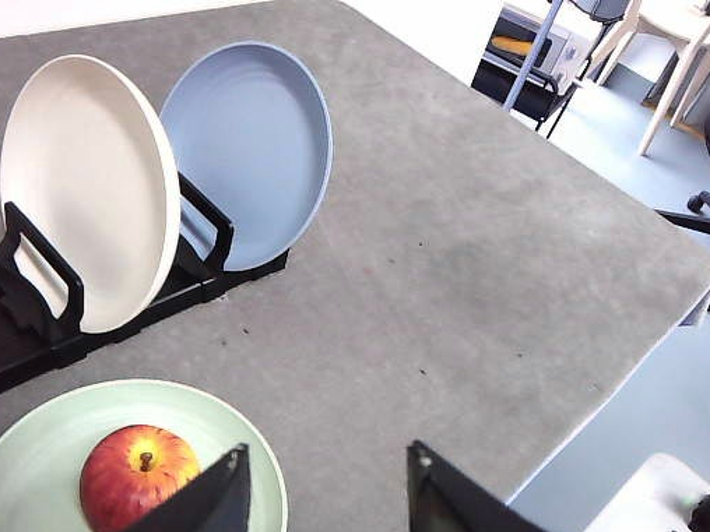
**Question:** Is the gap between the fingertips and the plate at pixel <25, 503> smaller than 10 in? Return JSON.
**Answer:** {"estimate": false}

